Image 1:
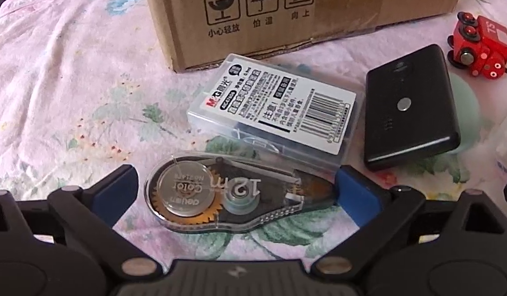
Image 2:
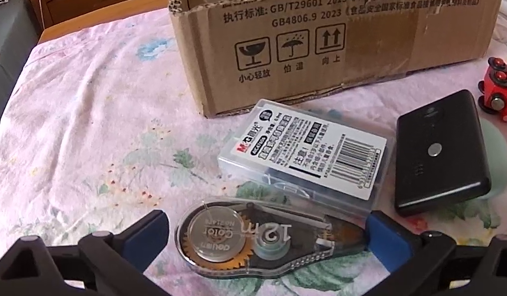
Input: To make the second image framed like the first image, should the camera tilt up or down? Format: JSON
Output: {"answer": "down"}
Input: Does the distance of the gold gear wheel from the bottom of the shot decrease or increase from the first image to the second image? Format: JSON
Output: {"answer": "decrease"}
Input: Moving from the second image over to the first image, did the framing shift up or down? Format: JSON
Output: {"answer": "down"}
